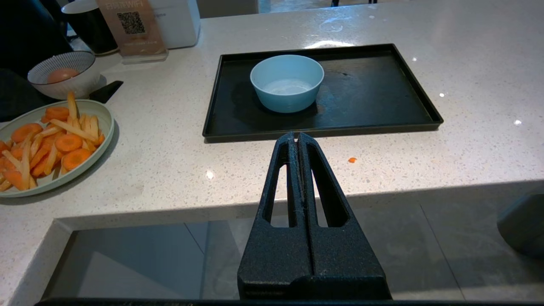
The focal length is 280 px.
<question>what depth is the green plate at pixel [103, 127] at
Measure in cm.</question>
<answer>The camera is 44.5 cm from the green plate at pixel [103, 127].</answer>
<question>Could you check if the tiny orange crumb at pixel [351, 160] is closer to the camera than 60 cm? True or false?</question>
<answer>true</answer>
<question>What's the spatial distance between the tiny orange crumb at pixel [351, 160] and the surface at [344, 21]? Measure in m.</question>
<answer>Around 0.446 m.</answer>
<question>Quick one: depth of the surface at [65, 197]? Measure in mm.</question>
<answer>373 mm.</answer>
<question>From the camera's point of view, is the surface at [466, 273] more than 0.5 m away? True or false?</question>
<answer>true</answer>
